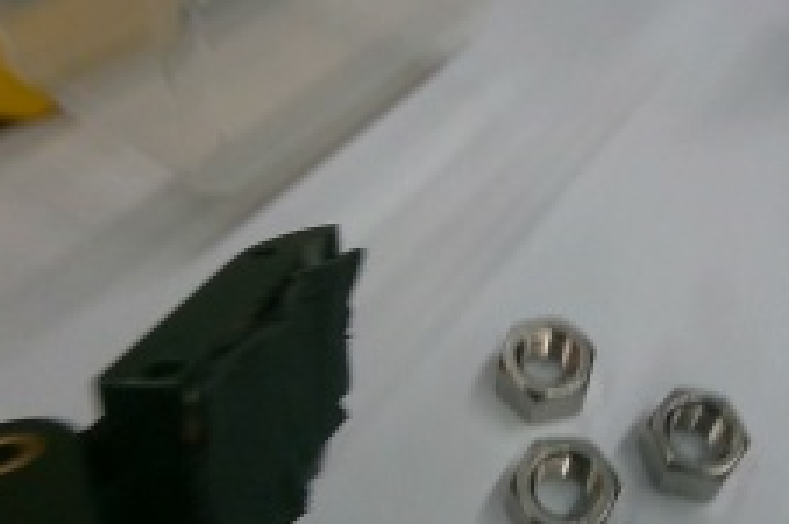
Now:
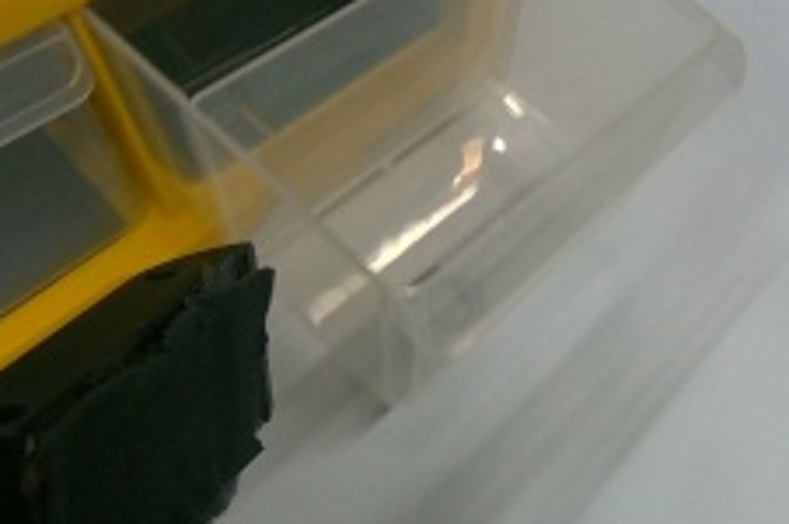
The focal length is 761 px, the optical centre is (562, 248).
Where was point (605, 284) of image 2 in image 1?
[472, 109]
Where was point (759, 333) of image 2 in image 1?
[646, 136]
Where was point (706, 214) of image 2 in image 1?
[575, 47]
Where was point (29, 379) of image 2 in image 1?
on the gripper
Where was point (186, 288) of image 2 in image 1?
on the gripper
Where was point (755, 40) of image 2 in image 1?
out of view
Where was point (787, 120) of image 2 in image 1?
out of view
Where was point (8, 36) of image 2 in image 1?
out of view
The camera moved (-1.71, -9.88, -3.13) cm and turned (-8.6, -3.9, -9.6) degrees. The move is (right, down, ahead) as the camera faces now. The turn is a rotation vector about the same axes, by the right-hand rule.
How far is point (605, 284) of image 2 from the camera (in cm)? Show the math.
Match in image 1: (472, 109)
Lens distortion: small
Corrected for the turn = (472, 109) rotated by (8.6, 3.9, 9.6) degrees = (556, -21)
Shift in y = -21 - 284 = -305 px
Pixels from centre = -21 - 248 = -269 px
Depth = (focal length * move down - pixels from centre * move ahead) / shift = (761 * (-9.88) - (-269) * (-3.13)) / (-305) = (-7518.68 - 841.97) / (-305) = -8360.65 / (-305) = 27.4 cm
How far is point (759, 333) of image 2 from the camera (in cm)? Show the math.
Match in image 1: (646, 136)
Lens distortion: small
Corrected for the turn = (646, 136) rotated by (8.6, 3.9, 9.6) degrees = (731, 35)
Shift in y = 35 - 333 = -298 px
Pixels from centre = 35 - 248 = -213 px
Depth = (focal length * move down - pixels from centre * move ahead) / shift = (761 * (-9.88) - (-213) * (-3.13)) / (-298) = (-7518.68 - 666.69) / (-298) = -8185.37 / (-298) = 27.5 cm
